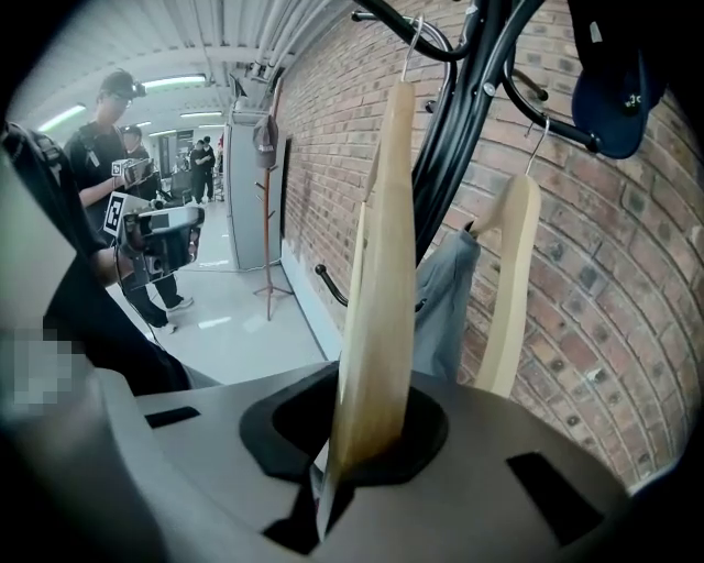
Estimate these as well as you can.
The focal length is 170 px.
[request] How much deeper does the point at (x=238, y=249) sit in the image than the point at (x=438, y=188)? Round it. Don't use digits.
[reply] one hundred forty-six centimetres
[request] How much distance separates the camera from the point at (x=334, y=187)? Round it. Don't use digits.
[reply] eighty centimetres
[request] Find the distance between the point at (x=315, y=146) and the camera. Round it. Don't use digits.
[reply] ninety centimetres
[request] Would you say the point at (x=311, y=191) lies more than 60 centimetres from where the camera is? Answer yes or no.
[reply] yes
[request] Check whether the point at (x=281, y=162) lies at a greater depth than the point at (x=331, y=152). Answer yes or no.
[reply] yes
